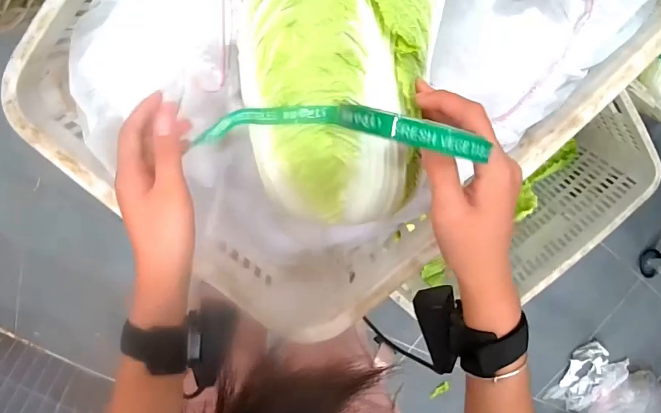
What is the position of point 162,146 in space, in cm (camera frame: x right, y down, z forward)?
(-11.5, -4.4, 30.4)

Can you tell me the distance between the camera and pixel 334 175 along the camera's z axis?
31.3 centimetres

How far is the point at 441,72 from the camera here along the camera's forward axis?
1.247 feet

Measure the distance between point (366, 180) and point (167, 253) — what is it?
14.8cm

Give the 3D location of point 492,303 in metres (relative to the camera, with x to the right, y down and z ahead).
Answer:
(0.113, 0.064, 0.300)

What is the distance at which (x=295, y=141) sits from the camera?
0.305 metres

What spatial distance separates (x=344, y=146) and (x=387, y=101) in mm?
43

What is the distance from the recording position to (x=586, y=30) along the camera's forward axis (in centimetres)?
34.6

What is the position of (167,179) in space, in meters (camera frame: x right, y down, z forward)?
(-0.112, -0.021, 0.305)

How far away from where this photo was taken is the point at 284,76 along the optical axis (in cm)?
28.7

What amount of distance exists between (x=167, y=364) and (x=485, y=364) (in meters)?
0.234

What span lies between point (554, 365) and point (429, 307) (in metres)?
1.437

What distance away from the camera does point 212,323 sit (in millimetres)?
347

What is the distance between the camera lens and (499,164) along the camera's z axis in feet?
0.923

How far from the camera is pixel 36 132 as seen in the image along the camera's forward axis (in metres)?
0.353

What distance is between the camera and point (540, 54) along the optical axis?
0.364m

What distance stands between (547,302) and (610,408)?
63.8 centimetres

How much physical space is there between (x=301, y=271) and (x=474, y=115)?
0.288 m
